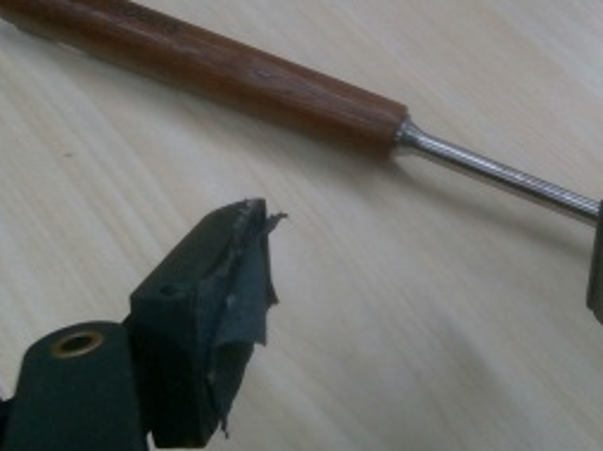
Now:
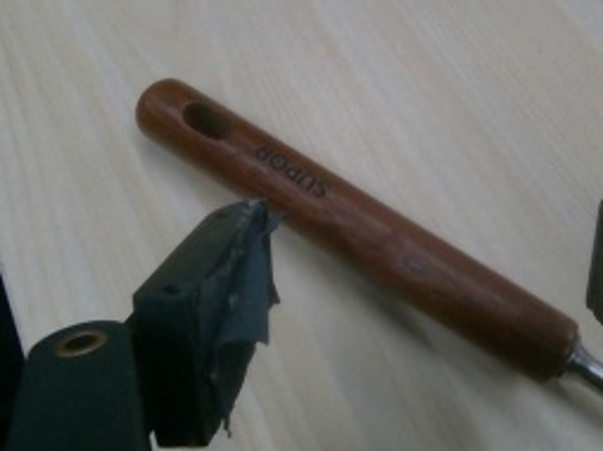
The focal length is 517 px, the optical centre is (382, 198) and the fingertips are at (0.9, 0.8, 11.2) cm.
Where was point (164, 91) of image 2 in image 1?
out of view
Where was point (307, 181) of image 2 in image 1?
[160, 23]
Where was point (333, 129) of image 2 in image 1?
out of view
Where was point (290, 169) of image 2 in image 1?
[142, 15]
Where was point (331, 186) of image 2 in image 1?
[178, 25]
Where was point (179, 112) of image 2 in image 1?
out of view
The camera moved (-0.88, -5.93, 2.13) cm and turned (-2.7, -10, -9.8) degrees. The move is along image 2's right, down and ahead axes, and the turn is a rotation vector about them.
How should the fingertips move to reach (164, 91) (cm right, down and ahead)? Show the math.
In image 1: out of view, so can't triangulate
Depth by eye ≈ 13.4 cm
Right of the camera = (x − centre x) × depth ÷ focal length = (164 − 382) × 13.4 ÷ 517 = -5.7 cm
Down from the camera = (y − centre y) × depth ÷ focal length = (91 − 198) × 13.4 ÷ 517 = -2.8 cm
From the fingertips = (right, down, depth) − fingertips = (-5.7, -2.8, 13.4) − (0.9, 0.8, 11.2) = (-6.6, -3.6, 2.2) cm
Between the fingers? no
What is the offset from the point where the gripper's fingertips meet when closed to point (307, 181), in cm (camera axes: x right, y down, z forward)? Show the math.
In image 1: (160, 23)
Lens distortion: small
With the camera's turn undone = (160, 23) rotated by (2.7, 10, 9.8) degrees = (290, -21)
Shift in y = -21 − 181 = -202 px
Pixels from centre = -21 − 198 = -219 px
Depth = (focal length × move down − pixels from centre × move ahead) ÷ shift = (517 × (-5.93) − (-219) × 2.13) ÷ (-202) = (-3065.81 − (-466.47)) ÷ (-202) = -2599.34 ÷ (-202) = 12.9 cm
Right of the camera = (x − centre x) × depth ÷ focal length = (307 − 382) × 12.9 ÷ 517 = -1.9 cm
Down from the camera = (y − centre y) × depth ÷ focal length = (181 − 198) × 12.9 ÷ 517 = -0.4 cm
From the fingertips = (right, down, depth) − fingertips = (-1.9, -0.4, 12.9) − (0.9, 0.8, 11.2) = (-2.8, -1.2, 1.7) cm
Between the fingers? no
